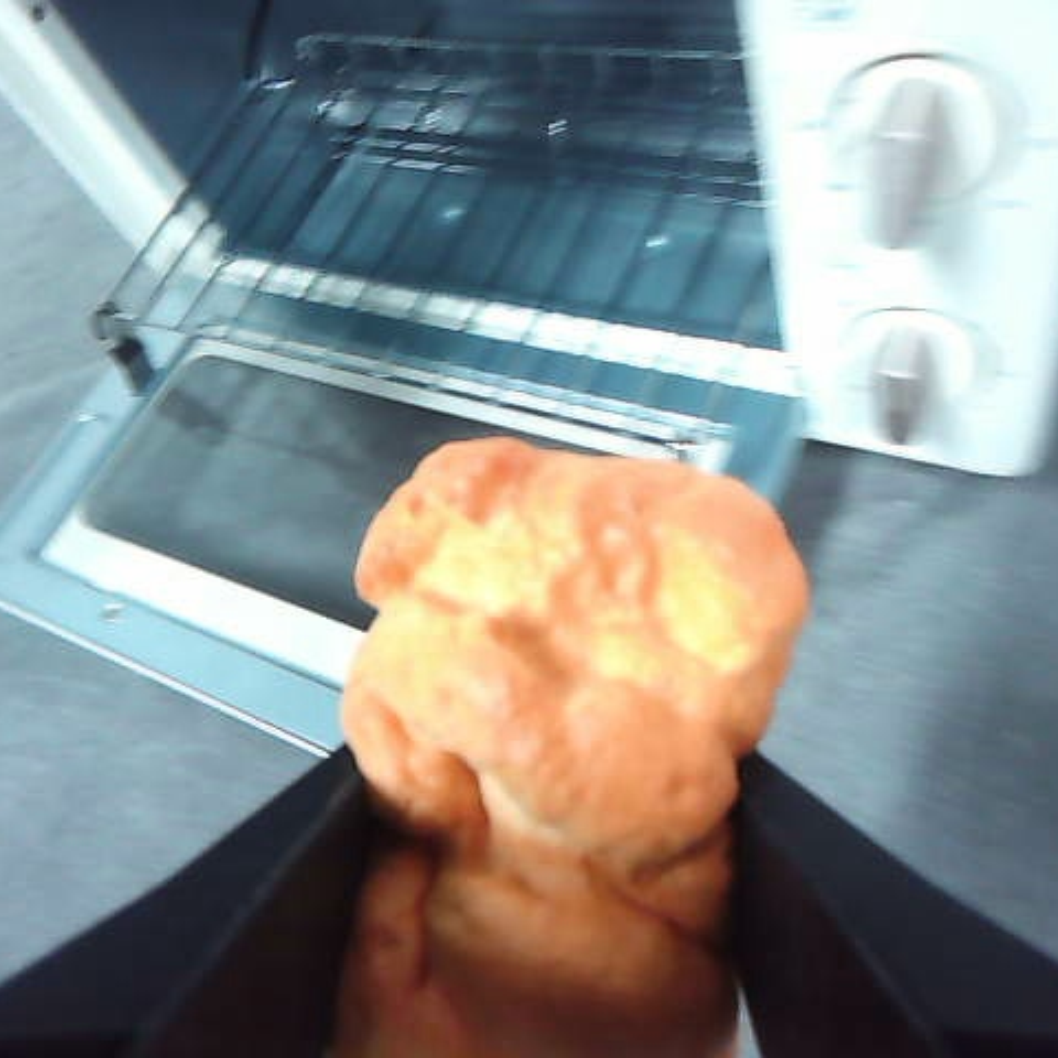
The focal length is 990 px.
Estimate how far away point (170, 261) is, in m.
0.45
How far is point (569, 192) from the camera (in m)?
0.43
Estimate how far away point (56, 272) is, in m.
0.55
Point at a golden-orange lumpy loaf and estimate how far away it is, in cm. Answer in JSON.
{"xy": [571, 666], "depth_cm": 9.4}
